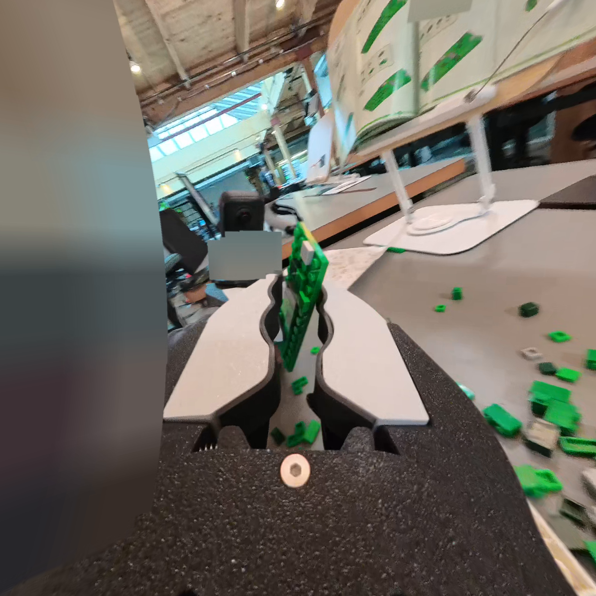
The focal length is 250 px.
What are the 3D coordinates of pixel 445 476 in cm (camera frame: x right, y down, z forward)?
(3.1, 3.7, 5.2)

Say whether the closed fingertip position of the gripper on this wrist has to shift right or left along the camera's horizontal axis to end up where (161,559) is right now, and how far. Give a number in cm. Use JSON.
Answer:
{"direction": "left", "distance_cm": 2.1}

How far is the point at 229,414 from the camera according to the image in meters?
0.064

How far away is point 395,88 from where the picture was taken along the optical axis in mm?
325

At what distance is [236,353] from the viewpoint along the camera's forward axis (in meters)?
0.080

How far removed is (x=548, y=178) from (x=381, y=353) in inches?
22.06

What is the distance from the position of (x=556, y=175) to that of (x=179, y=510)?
0.625 meters

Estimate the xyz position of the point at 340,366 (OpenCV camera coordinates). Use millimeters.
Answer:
(13, 21, 76)

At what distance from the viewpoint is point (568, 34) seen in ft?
0.720

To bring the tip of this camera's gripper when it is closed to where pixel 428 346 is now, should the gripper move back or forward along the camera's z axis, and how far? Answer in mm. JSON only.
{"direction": "forward", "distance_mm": 79}

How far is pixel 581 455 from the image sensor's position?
125 millimetres

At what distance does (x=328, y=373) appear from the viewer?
7.4cm

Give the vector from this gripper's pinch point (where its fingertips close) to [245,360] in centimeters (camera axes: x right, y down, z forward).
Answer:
(-1.7, 2.9, -6.6)

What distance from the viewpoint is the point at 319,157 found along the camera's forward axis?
1.008m

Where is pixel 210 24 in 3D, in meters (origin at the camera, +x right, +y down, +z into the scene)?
(-1.389, -4.355, 3.988)

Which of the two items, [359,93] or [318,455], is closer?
[318,455]

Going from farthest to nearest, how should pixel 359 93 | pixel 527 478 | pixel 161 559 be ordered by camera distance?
pixel 359 93 > pixel 527 478 > pixel 161 559

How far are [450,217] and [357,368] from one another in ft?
1.448

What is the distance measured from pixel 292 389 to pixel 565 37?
40.2 cm

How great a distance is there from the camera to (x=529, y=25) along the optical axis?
9.27 inches

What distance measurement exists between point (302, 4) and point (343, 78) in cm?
596.0

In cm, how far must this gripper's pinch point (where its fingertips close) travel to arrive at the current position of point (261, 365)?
7.4

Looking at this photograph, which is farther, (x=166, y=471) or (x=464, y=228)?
(x=464, y=228)

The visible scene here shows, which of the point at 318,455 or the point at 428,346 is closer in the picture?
the point at 318,455

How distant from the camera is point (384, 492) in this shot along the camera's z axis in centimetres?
4.7

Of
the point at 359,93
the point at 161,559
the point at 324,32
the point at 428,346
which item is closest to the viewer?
the point at 161,559

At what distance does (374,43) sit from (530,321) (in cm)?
38.9
